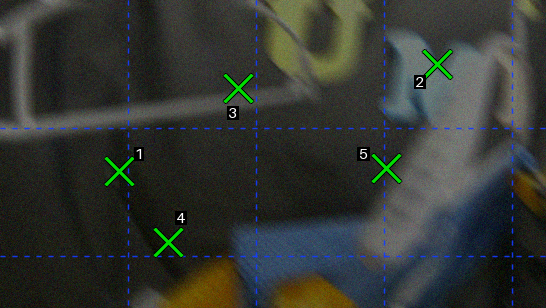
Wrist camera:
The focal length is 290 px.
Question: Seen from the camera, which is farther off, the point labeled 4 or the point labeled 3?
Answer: The point labeled 4.

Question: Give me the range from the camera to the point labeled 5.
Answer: Approximately 85.7 cm.

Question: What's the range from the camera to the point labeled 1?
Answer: Approximately 87.2 cm.

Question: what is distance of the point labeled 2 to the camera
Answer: Approximately 75.7 cm.

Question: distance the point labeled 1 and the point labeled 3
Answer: Approximately 53.1 cm.

